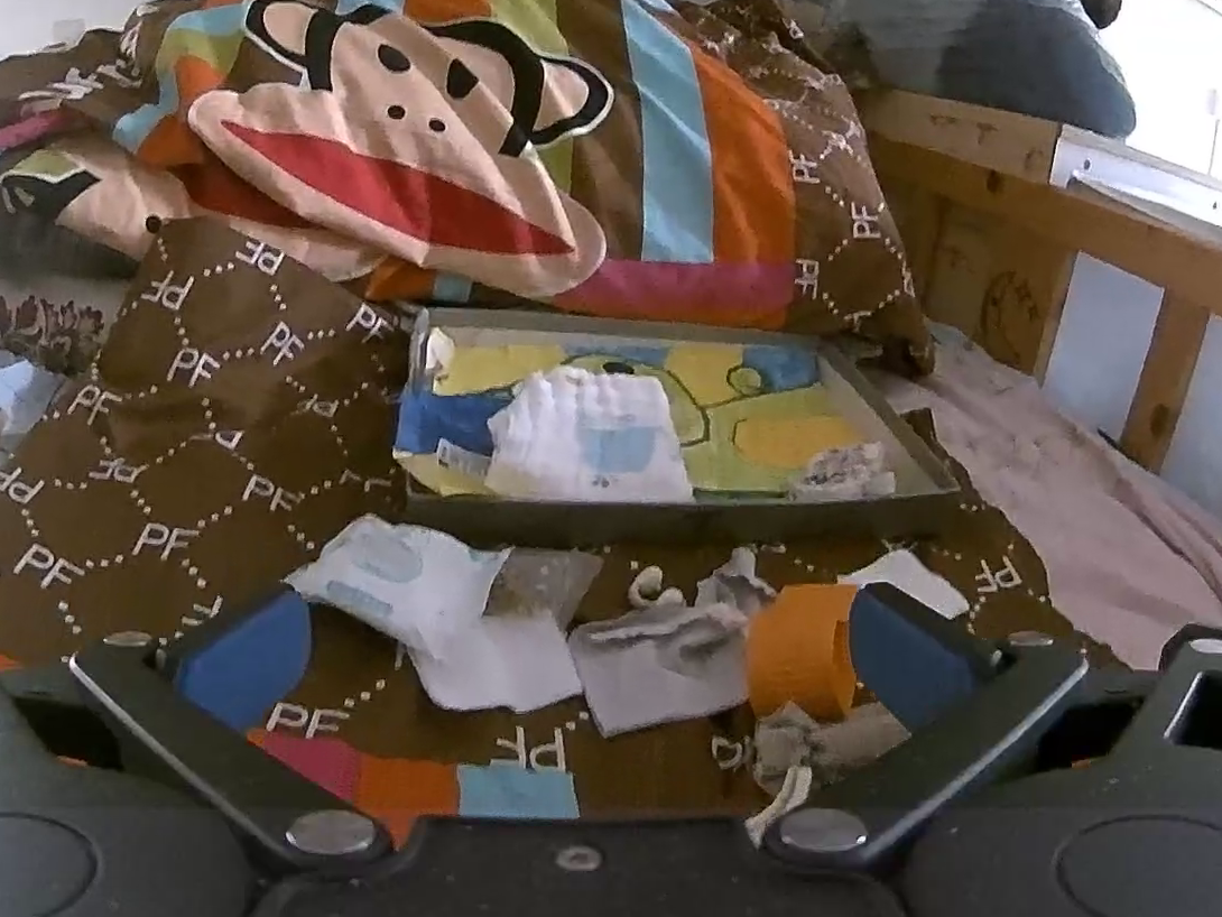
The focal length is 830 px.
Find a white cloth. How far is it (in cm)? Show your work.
Pixel: (572, 437)
Endpoints: (490, 432), (676, 435)
Apparent size = sqrt((676 - 490)^2 + (435 - 432)^2) = 186 px
Actual size ≈ 12.5 cm
Depth = focal length * actual size / apparent size = 830 * 12.5 / 186 = 55.8 cm
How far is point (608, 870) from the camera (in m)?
0.054
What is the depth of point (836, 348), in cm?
77.7
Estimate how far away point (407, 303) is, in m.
0.715
